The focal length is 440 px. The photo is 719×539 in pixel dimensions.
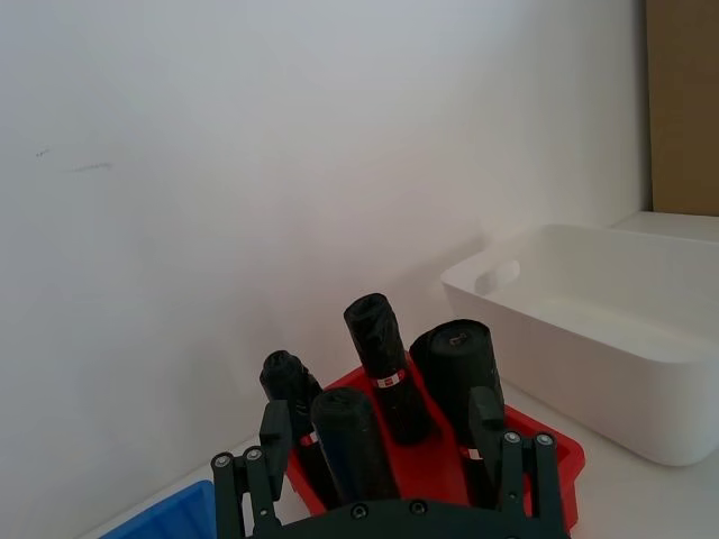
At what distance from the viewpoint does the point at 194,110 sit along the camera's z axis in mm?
447

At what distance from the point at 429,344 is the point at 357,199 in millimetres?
277

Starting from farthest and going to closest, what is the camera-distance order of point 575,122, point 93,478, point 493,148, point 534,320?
point 575,122 > point 493,148 > point 93,478 > point 534,320

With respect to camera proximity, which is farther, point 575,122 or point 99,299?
point 575,122

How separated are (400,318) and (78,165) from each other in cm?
41.5

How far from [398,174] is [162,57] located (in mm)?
295

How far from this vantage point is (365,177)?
1.817 feet

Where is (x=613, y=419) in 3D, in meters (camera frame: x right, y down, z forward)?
(0.212, 0.131, 0.368)

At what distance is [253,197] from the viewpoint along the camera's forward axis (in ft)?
1.612

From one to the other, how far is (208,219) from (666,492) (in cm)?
47.4

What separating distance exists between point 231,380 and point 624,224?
0.709 m

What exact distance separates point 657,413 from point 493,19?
0.525 metres

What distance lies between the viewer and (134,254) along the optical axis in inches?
17.42

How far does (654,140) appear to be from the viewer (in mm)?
757

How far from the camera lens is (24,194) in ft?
1.281

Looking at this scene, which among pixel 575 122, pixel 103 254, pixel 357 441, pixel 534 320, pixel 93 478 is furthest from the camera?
pixel 575 122

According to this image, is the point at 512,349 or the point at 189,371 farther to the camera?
the point at 189,371

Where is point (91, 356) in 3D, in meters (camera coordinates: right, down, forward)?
(-0.269, 0.093, 0.438)

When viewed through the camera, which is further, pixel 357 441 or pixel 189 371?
pixel 189 371

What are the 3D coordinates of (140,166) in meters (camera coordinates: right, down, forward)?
(-0.217, -0.095, 0.432)

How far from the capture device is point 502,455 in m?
0.153

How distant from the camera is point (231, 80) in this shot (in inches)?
18.06

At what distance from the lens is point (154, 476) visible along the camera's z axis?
48.9 centimetres
